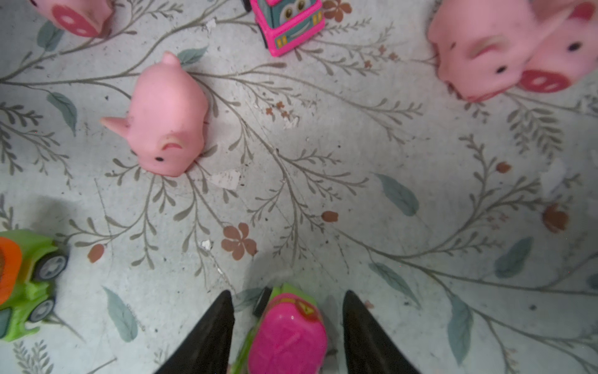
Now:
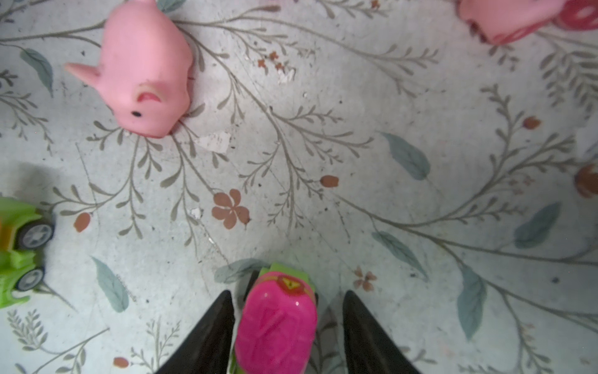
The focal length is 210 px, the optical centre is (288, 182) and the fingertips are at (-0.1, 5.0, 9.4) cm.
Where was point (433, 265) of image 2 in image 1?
[424, 294]
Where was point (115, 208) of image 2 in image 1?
[128, 240]
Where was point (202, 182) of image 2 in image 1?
[213, 216]
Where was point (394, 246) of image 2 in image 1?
[389, 276]
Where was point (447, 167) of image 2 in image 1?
[434, 205]
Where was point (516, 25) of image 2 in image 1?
[485, 90]
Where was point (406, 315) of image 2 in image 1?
[402, 341]
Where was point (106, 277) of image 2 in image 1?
[117, 307]
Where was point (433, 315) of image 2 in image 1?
[426, 341]
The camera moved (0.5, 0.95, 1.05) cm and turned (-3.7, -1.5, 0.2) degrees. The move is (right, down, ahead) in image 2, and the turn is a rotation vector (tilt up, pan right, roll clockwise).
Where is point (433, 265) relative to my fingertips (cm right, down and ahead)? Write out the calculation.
Match in image 1: (424, 294)
Lens distortion: small, but non-square pixels can throw off triangulation
Depth ≈ 9.3 cm
Right of the camera ≈ 6.5 cm
Down from the camera ≈ 3.5 cm
From the fingertips = (right, down, depth) − fingertips = (6.5, 3.5, 9.3) − (-0.1, 5.0, 9.4) = (6.6, -1.5, -0.1) cm
Would the fingertips close on that exact spot? no
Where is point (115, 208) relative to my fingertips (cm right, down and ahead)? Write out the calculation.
Match in image 1: (128, 240)
Lens distortion: small
Corrected for the turn = (128, 240) rotated by (3.7, 1.5, -0.2) degrees = (139, 225)
Parallax in x = 139 − 115 = 24 px
Pixels from centre = 139 − 288 = -149 px
Depth = (focal length × move right − pixels from centre × move ahead) / parallax = (210 × 0.5 − (-149) × 1.05) / 24 = (105 − (-156.45)) / 24 = 261.45 / 24 = 10.9 cm
Right of the camera = (x − centre x) × depth / focal length = (115 − 288) × 10.9 / 210 = -9.0 cm
Down from the camera = (y − centre y) × depth / focal length = (208 − 182) × 10.9 / 210 = 1.3 cm
From the fingertips = (right, down, depth) − fingertips = (-9.0, 1.3, 10.9) − (-0.1, 5.0, 9.4) = (-8.9, -3.7, 1.5) cm
Would the fingertips close on that exact spot? no
